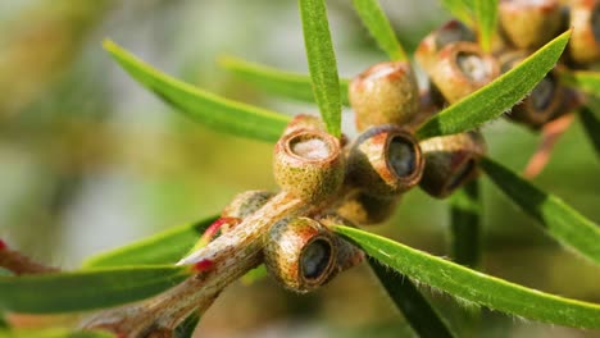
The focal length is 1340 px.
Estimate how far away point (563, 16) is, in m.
0.120
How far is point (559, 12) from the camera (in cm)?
11.9
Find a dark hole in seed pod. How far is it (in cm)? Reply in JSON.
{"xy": [316, 259], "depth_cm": 9.3}
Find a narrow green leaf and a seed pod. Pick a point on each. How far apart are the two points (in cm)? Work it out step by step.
Narrow green leaf: pixel (203, 101), depth: about 11.4 cm
Seed pod: pixel (385, 161), depth: about 9.9 cm
Difference across the image: about 1.5 cm
Depth difference = 11.4 - 9.9 = 1.5 cm
Straight-line distance = sqrt(difference across the image^2 + depth difference^2) = sqrt(1.5^2 + 1.5^2) = 2.1 cm
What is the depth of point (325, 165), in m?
0.094
